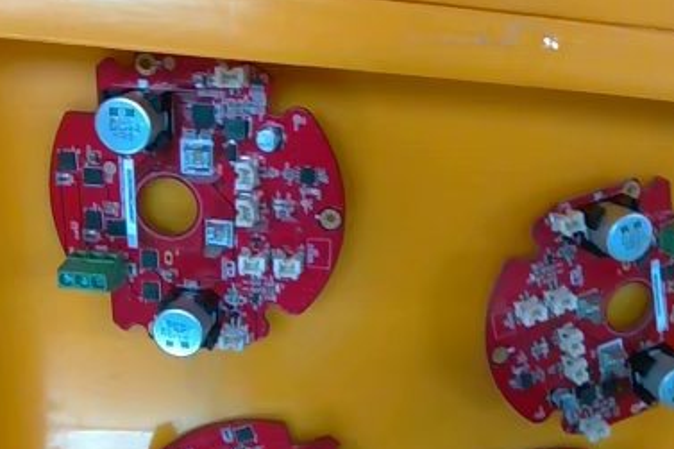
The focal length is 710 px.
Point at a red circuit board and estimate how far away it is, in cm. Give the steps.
Location: (295, 204)
Edges: (51, 188), (345, 215)
Apparent span = sqrt((345 - 51)^2 + (215 - 188)^2) = 295 px
Real span: about 9.1 cm
Distance from the camera = focal length * real span / apparent span = 710 * 9.1 / 295 = 21.9 cm
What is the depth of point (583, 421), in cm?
25.3
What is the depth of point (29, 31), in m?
0.141
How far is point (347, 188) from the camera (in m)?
0.225
